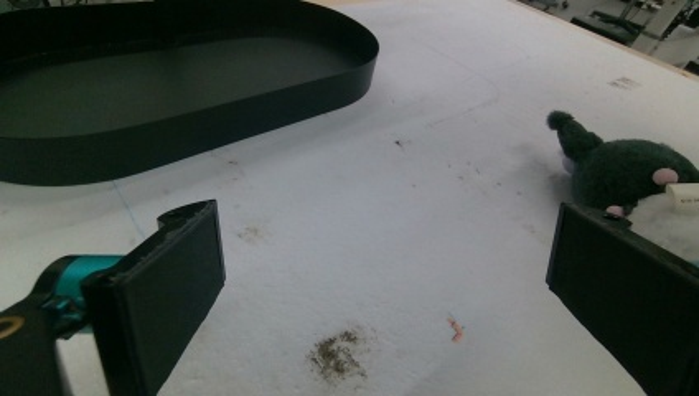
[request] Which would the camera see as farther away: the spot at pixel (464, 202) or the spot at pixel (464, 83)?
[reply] spot at pixel (464, 83)
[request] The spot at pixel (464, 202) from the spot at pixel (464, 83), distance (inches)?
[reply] 7.2
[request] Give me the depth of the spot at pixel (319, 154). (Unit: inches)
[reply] 9.0
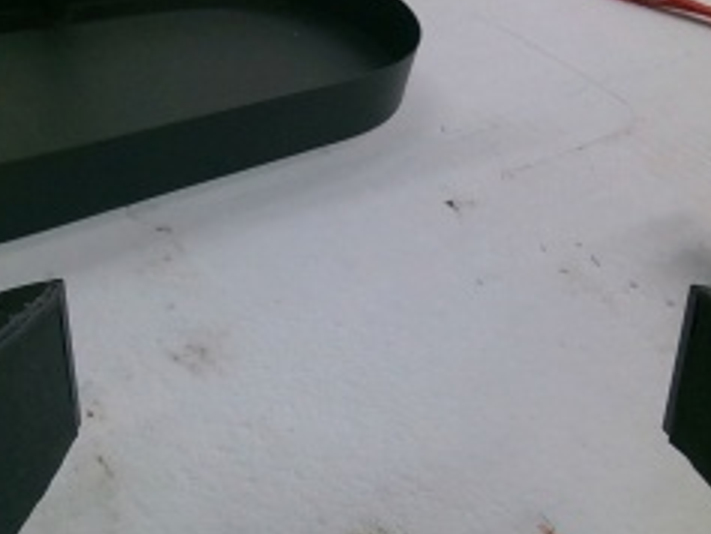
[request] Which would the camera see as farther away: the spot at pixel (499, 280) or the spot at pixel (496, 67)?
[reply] spot at pixel (496, 67)
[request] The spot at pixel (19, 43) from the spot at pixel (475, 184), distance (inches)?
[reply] 8.4
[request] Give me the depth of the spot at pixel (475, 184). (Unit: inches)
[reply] 11.1
